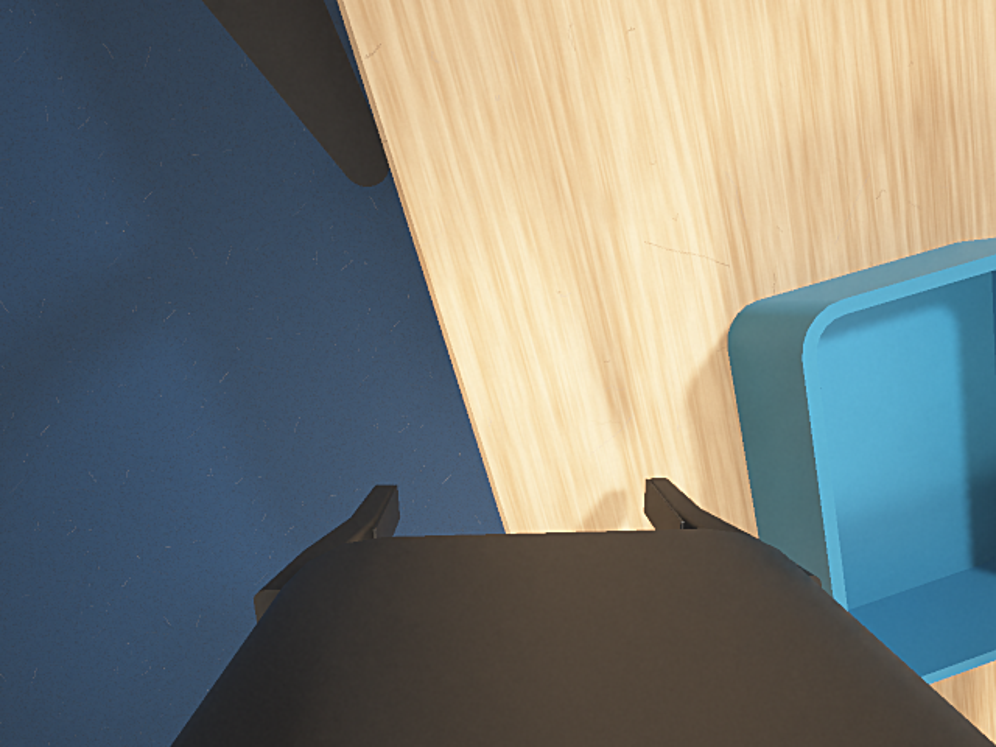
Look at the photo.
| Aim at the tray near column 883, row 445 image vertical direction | up |
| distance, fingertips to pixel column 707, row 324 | 10.4 cm |
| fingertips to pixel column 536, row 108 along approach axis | 1.7 cm |
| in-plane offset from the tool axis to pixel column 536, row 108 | right by 0.5 cm, then up by 14.5 cm |
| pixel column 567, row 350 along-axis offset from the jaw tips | 1.5 cm |
